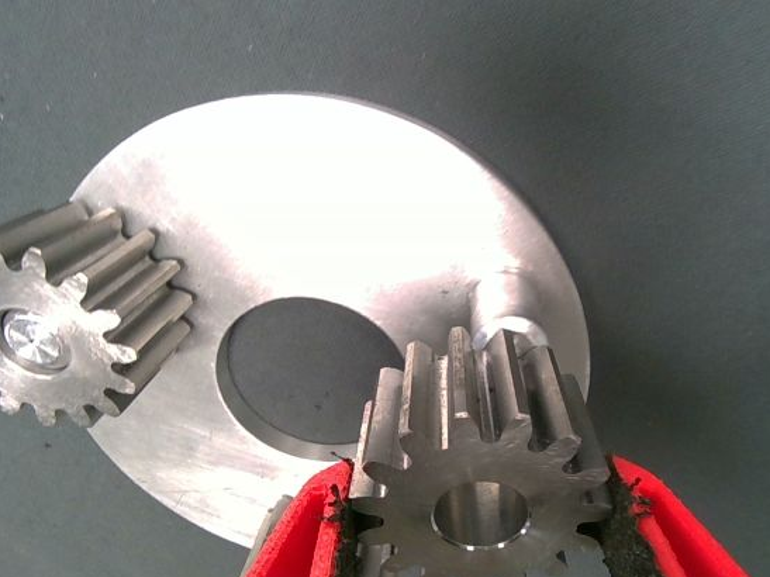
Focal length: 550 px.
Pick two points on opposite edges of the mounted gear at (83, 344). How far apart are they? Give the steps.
Actual size ~ 4.8 cm
Endpoints: (83, 206), (83, 425)
Size in the image = 425 - 206 = 219 px
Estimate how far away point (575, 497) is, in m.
0.083
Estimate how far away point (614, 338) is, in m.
0.136
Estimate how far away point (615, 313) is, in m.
0.132
